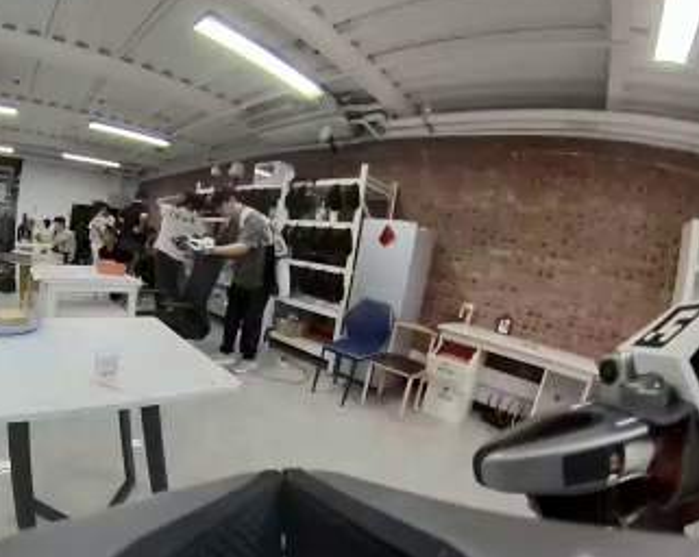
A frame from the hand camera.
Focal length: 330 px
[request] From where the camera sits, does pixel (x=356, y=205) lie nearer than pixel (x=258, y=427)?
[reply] No.
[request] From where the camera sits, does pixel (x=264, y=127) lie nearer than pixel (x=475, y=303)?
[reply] No.
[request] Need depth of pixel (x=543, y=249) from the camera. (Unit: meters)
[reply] About 2.81 meters.
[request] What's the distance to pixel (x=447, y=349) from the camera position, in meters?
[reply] About 2.69 meters.
